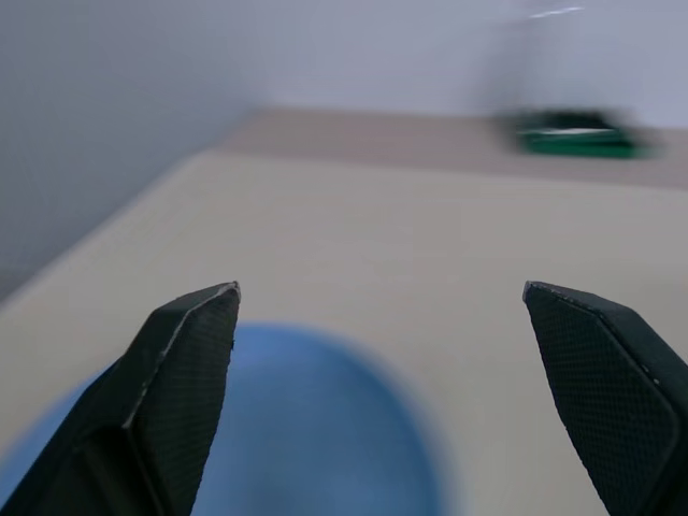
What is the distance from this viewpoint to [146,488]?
0.060m

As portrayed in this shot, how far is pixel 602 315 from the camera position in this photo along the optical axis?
7.3 centimetres

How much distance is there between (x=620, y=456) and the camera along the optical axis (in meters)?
0.067

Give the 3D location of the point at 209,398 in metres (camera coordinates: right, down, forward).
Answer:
(-0.026, 0.026, 0.080)

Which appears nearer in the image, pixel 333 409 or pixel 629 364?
pixel 629 364

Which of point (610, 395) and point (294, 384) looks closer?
point (610, 395)

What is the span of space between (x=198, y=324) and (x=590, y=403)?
7.2cm

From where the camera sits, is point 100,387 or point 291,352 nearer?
point 100,387

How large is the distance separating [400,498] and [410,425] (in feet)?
0.104

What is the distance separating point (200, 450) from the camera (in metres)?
0.075

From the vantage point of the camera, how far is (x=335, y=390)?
0.691ft

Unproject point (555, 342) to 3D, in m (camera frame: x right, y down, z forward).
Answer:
(0.044, 0.017, 0.088)

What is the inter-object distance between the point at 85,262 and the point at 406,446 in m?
0.277

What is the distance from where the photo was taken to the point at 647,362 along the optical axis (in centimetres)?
6.3

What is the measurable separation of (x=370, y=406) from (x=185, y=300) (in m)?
0.141

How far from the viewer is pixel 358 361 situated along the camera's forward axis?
8.69 inches

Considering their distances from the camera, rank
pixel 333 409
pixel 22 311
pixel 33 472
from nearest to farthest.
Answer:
pixel 33 472 → pixel 333 409 → pixel 22 311

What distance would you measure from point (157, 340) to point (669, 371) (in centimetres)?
7.7

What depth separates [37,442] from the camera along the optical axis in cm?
18.2

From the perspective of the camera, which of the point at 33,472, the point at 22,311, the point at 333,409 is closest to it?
the point at 33,472

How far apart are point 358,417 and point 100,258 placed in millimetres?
249

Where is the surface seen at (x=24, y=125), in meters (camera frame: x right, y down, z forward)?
(-0.609, -0.260, 0.799)

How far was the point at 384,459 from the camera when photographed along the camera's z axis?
0.595 feet
